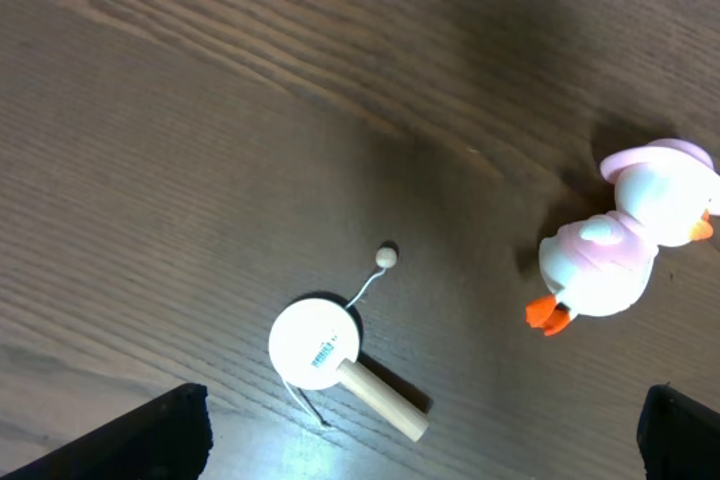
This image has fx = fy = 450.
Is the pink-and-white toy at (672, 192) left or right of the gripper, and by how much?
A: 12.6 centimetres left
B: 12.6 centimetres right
B
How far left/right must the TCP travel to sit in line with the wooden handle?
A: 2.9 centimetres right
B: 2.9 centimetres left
B
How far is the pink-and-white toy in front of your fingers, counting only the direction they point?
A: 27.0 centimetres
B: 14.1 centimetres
B
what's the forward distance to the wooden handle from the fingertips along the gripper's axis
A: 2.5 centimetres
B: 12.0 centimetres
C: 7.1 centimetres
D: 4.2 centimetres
B
